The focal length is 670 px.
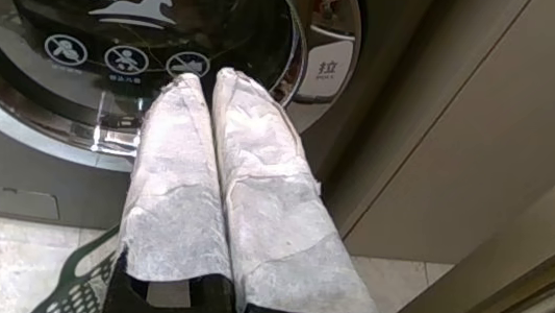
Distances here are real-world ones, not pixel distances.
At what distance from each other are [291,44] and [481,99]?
25.6 cm

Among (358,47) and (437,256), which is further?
(437,256)

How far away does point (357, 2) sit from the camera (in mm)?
725

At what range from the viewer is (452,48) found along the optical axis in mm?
825

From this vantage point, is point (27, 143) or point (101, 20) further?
point (27, 143)

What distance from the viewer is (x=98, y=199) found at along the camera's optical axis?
3.674 ft

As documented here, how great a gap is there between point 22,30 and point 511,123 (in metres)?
0.620

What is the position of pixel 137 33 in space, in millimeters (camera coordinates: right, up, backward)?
(-158, 139, -752)

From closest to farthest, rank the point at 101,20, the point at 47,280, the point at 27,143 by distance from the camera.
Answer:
1. the point at 101,20
2. the point at 27,143
3. the point at 47,280

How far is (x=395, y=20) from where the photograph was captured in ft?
2.529

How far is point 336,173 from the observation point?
45.51 inches

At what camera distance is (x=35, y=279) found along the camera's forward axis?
1.177 m

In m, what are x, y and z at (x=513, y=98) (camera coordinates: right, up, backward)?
(0.279, 0.071, -0.873)

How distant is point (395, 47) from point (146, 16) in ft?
0.963

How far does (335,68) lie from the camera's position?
2.619 feet

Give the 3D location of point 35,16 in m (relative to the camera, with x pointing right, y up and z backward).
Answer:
(-0.269, 0.157, -0.722)

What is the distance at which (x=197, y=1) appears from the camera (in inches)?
28.16

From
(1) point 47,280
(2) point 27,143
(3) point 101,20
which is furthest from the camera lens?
(1) point 47,280

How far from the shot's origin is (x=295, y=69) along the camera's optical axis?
2.627 feet

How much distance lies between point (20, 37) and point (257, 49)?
0.914ft

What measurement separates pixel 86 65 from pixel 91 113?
92mm

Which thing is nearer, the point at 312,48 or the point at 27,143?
the point at 312,48

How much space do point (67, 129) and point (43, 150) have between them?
7.5 cm
